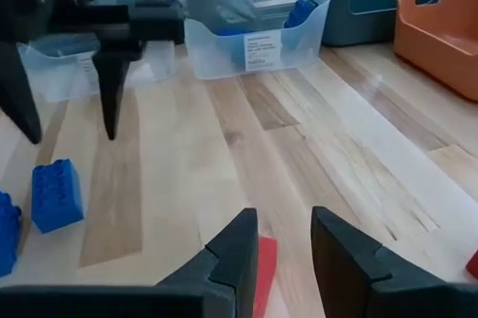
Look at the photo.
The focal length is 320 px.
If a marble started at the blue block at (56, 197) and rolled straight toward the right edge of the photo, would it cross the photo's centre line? yes
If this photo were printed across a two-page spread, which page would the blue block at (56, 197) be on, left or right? left
